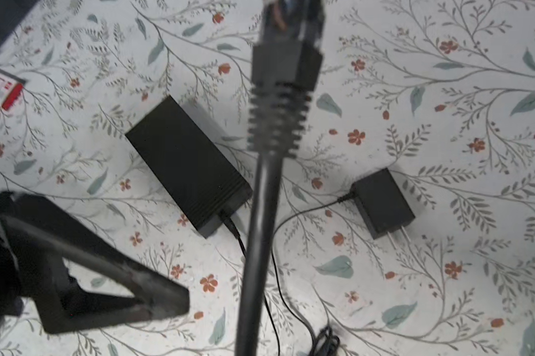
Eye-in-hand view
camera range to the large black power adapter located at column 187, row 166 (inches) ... 13.4
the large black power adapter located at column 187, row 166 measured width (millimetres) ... 64
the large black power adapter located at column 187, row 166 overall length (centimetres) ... 14.2
